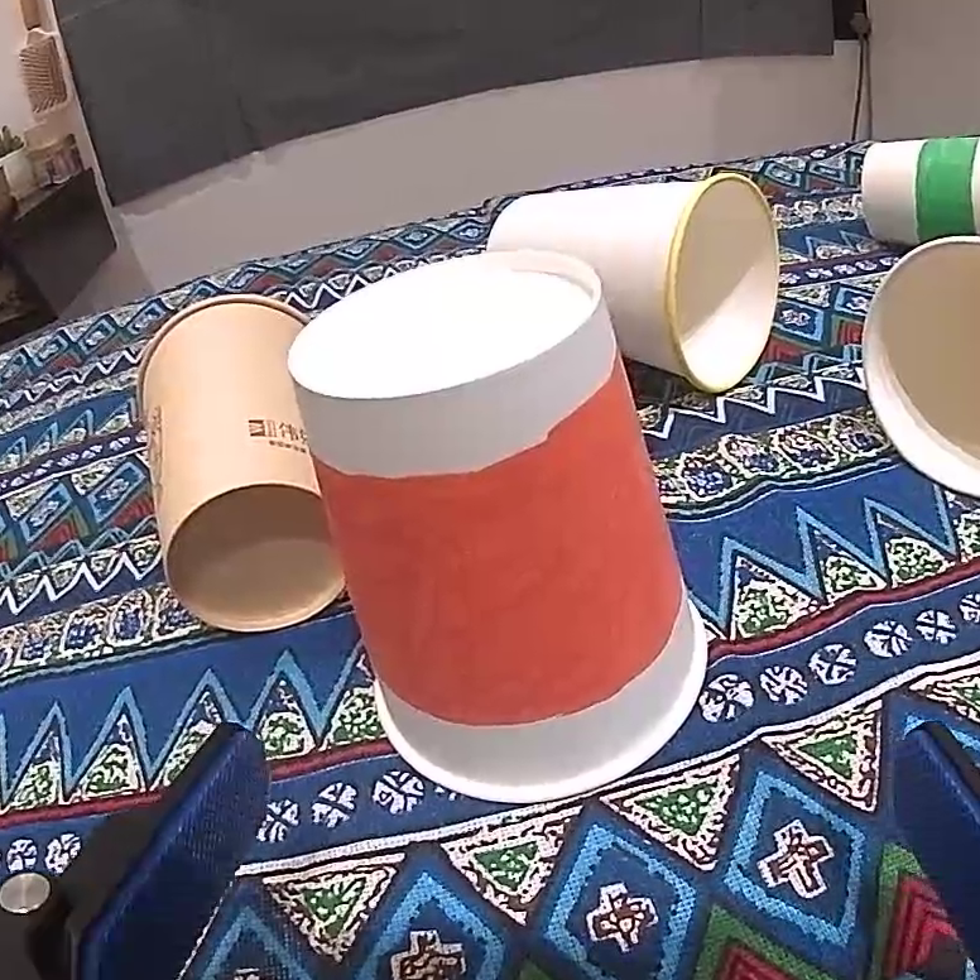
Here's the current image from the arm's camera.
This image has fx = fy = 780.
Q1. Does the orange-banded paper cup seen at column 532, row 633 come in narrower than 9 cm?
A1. Yep.

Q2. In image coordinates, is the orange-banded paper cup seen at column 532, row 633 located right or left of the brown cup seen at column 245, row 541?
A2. Right.

